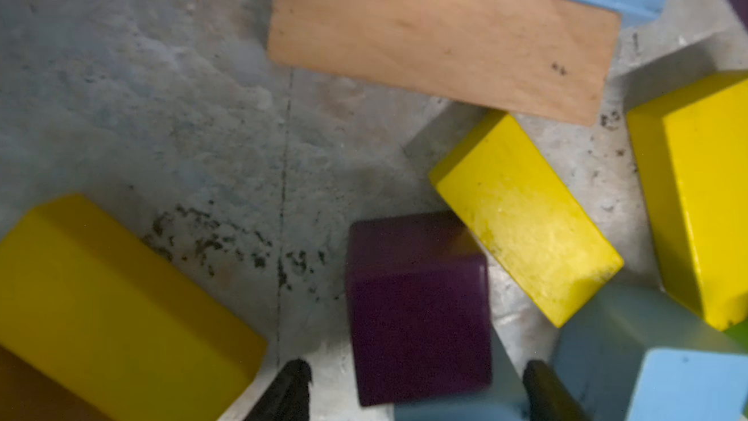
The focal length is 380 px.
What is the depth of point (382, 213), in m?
0.10
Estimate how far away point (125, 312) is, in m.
0.09
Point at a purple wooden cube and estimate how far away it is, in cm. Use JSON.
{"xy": [415, 260], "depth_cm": 7.8}
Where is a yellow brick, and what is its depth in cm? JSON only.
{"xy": [74, 296], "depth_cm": 8.4}
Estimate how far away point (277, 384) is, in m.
0.08
